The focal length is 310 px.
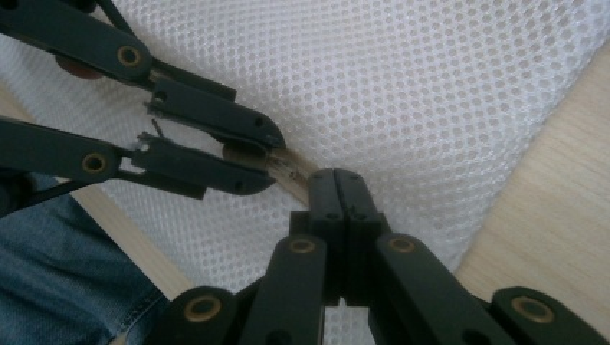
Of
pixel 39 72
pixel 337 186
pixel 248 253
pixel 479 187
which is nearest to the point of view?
pixel 337 186

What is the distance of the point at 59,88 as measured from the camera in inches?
6.41

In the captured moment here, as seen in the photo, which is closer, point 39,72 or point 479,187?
point 479,187

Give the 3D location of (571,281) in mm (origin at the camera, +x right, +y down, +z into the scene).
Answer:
(90, 37, 105)

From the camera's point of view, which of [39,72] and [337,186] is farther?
[39,72]

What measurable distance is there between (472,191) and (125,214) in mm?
161

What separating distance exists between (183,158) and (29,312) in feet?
0.77

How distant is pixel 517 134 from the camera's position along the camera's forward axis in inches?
4.16

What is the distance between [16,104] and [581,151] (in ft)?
0.93

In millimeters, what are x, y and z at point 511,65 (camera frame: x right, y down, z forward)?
(71, -37, 106)

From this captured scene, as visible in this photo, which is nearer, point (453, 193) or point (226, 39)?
point (453, 193)

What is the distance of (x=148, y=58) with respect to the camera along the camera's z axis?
0.09 m

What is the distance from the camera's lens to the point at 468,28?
11.1cm

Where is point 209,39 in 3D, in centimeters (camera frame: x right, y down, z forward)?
(-4.2, -5.8, 13.7)

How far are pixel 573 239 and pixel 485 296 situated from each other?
0.03 metres

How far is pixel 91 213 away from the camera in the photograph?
170 mm

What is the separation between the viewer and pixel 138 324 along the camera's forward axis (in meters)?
0.22

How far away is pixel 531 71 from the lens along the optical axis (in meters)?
0.10

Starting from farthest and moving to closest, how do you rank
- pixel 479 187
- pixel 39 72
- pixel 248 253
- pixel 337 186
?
1. pixel 39 72
2. pixel 248 253
3. pixel 479 187
4. pixel 337 186

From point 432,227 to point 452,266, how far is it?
0.053 feet

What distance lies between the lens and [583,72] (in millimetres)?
102

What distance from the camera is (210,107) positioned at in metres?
0.09

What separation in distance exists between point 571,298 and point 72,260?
29.7 cm
